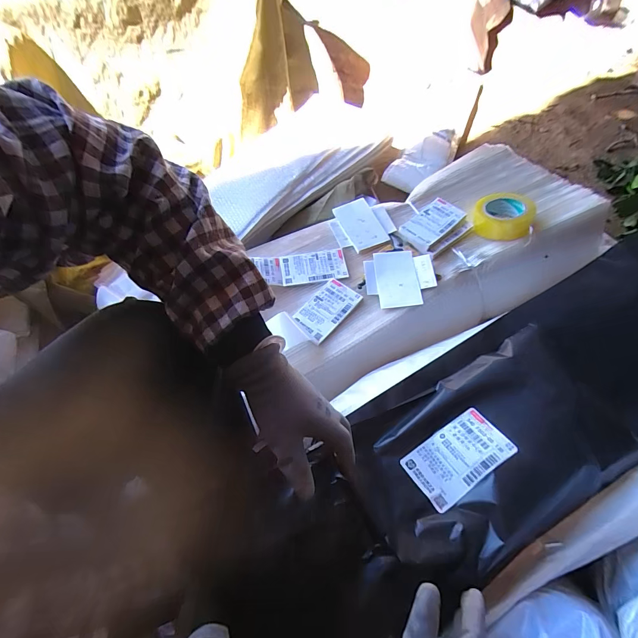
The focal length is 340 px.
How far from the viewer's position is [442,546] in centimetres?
35.0

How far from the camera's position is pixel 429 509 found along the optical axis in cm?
38.2

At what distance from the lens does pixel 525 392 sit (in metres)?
0.45

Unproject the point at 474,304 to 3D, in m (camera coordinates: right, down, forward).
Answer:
(0.327, -0.030, 0.686)

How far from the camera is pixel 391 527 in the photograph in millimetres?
355

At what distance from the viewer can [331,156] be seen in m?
0.90

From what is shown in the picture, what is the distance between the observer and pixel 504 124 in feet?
3.62

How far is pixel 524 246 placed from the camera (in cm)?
65.3

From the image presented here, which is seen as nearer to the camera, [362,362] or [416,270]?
[362,362]

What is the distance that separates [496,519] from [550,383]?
0.20 m

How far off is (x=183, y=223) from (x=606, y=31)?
2.17 metres

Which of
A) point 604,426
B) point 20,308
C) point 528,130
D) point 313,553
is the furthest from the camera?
point 528,130

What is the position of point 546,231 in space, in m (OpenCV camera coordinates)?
(0.470, -0.179, 0.671)

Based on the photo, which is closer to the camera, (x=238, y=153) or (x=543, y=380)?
(x=543, y=380)

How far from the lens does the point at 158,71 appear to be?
3.349 ft

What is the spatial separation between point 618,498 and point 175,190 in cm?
61.6

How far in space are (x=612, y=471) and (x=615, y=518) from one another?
55mm

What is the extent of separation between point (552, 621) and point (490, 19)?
1954 mm

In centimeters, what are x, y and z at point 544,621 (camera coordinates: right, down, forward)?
(24.4, 32.7, 34.1)

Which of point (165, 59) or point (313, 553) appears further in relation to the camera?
point (165, 59)

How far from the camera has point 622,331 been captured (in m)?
0.56

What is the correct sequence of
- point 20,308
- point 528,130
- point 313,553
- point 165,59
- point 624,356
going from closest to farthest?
point 313,553
point 624,356
point 20,308
point 165,59
point 528,130

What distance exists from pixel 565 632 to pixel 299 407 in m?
0.37
